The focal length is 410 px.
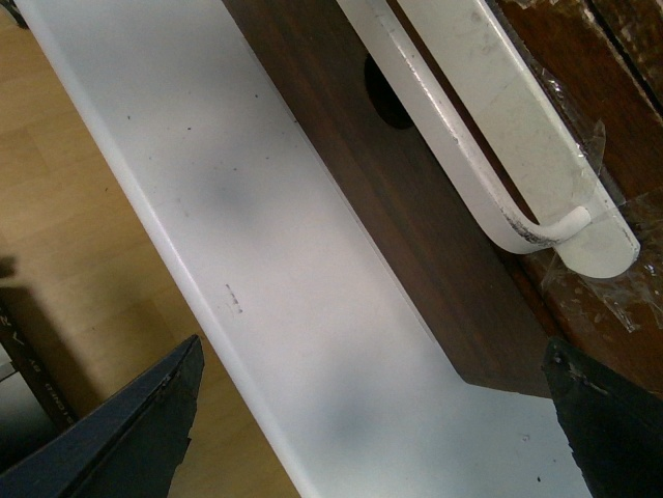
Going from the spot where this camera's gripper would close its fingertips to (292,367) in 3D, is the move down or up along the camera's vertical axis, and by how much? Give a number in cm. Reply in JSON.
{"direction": "down", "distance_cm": 5.0}

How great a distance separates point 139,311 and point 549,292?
94.9 centimetres

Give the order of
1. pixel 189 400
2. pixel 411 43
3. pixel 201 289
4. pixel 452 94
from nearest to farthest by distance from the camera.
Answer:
1. pixel 189 400
2. pixel 411 43
3. pixel 452 94
4. pixel 201 289

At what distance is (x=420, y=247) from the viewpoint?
24.0cm

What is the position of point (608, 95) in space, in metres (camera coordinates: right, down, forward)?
(0.081, -0.046, 0.119)

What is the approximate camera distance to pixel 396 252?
0.894 ft

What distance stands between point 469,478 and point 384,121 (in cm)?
24.2

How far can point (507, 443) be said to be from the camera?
293mm

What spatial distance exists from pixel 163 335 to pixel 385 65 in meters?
0.94

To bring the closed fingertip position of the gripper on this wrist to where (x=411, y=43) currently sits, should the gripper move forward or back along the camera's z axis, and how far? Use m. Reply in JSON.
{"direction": "forward", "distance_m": 0.032}

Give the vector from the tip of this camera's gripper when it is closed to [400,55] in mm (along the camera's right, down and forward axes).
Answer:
(14, -86, 31)

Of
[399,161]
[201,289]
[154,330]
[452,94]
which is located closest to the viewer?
[452,94]

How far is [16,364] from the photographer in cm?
72.7

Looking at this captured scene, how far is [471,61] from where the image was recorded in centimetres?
14.1

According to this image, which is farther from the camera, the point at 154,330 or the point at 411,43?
the point at 154,330

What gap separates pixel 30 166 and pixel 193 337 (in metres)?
1.10

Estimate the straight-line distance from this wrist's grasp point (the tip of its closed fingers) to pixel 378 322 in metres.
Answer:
0.19

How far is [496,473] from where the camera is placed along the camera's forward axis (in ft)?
0.94

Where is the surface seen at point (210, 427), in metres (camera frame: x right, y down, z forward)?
(-0.277, 0.398, 0.939)

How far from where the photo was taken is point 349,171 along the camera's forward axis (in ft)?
0.89

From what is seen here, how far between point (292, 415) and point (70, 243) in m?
0.90

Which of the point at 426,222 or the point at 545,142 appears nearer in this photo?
the point at 545,142

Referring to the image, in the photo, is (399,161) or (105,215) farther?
(105,215)

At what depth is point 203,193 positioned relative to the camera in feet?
0.90

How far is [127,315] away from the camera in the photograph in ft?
3.09

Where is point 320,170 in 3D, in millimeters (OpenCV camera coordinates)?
(-8, -60, 299)

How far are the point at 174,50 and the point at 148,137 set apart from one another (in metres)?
0.07
